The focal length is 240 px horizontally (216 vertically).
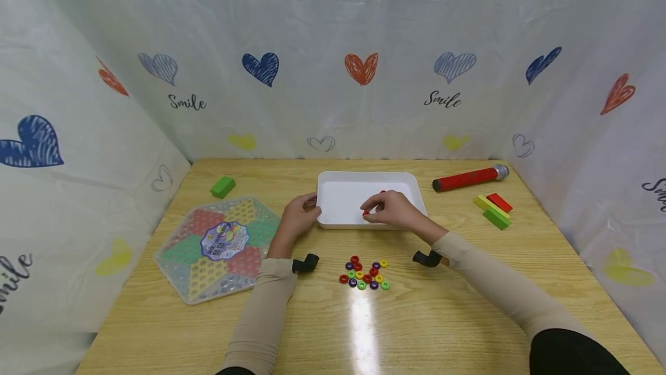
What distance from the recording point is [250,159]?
76.0 centimetres

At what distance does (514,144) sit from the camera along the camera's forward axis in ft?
2.45

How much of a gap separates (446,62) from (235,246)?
0.63 meters

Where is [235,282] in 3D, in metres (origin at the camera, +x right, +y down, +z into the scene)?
(-0.205, 0.215, 0.495)

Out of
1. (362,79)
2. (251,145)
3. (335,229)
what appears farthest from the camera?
(251,145)

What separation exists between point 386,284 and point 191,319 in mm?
384

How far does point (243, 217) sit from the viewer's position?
589 mm

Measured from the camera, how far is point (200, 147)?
698 mm

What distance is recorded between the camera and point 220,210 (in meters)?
0.61

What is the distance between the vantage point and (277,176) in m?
0.72

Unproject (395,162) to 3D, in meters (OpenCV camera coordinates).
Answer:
(0.191, -0.090, 0.770)

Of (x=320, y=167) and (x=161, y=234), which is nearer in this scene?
(x=161, y=234)

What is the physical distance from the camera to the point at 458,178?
2.258ft

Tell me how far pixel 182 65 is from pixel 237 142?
0.790ft

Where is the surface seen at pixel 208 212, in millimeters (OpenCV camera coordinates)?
(-316, 69, 601)

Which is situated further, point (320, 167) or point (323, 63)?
point (320, 167)

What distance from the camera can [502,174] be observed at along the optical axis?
70.3 centimetres

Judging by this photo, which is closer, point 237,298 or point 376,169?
point 237,298

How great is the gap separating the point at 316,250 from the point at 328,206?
12.2 centimetres

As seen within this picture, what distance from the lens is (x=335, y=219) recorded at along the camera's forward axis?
0.59 metres

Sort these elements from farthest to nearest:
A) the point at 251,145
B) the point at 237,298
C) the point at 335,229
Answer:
1. the point at 251,145
2. the point at 335,229
3. the point at 237,298

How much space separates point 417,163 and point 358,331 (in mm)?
548

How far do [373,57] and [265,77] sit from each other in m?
0.23
